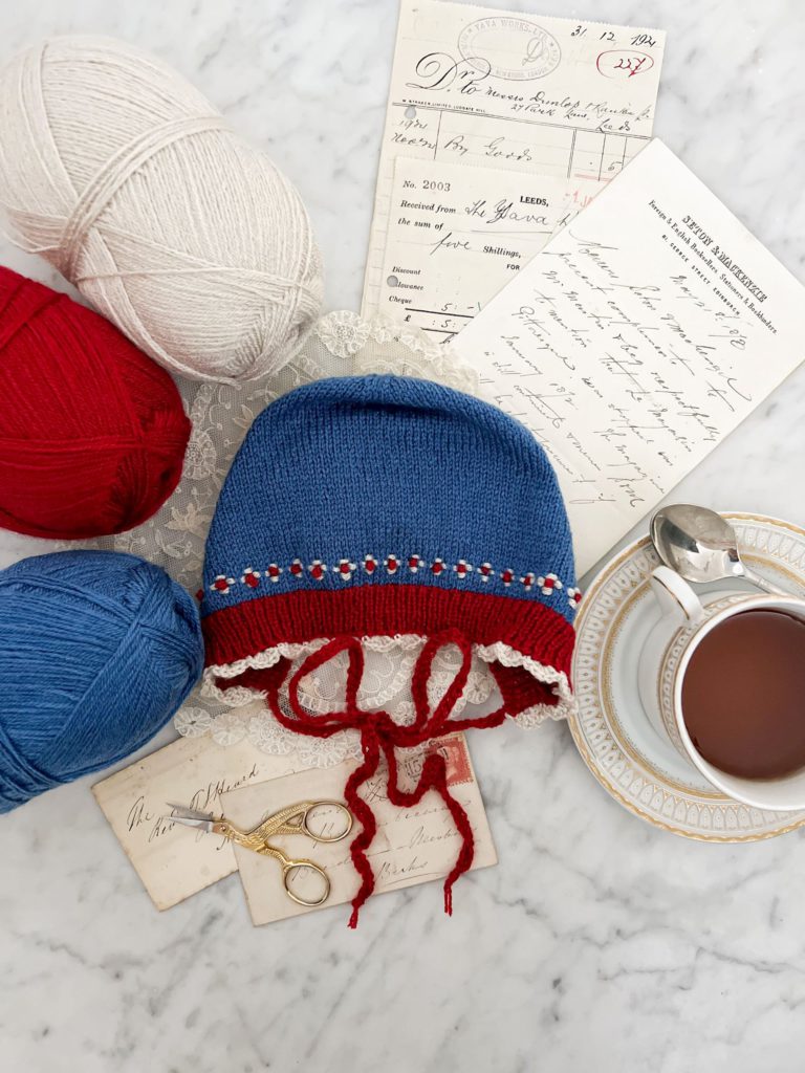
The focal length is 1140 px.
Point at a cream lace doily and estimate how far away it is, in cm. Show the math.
Location: (199, 501)
Edges: (306, 762), (316, 324)
Size in pixels = sqrt((316 - 306)**2 + (762 - 324)**2) = 438 px
True size ~ 20.4 cm
Distance from the camera = focal length * true size / size in pixels = 1140 * 20.4 / 438 = 53.1 cm
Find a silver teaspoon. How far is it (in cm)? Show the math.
Location: (702, 546)
Edges: (654, 517), (789, 594)
Size in pixels = sqrt((789 - 654)**2 + (594 - 517)**2) = 155 px
True size ~ 6.9 cm
Distance from the camera = focal length * true size / size in pixels = 1140 * 6.9 / 155 = 50.7 cm
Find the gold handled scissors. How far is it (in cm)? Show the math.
Location: (266, 832)
Edges: (164, 816), (340, 840)
Size in pixels = sqrt((340 - 164)**2 + (840 - 816)**2) = 178 px
True size ~ 8.3 cm
Distance from the camera = focal length * true size / size in pixels = 1140 * 8.3 / 178 = 53.2 cm
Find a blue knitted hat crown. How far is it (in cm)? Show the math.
Location: (392, 537)
Edges: (218, 510), (572, 563)
Size in pixels = sqrt((572 - 218)**2 + (563 - 510)**2) = 358 px
True size ~ 16.1 cm
Distance from the camera = focal length * true size / size in pixels = 1140 * 16.1 / 358 = 51.3 cm
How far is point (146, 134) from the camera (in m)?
0.44
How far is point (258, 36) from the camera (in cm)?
53.2
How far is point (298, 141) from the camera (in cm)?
53.5
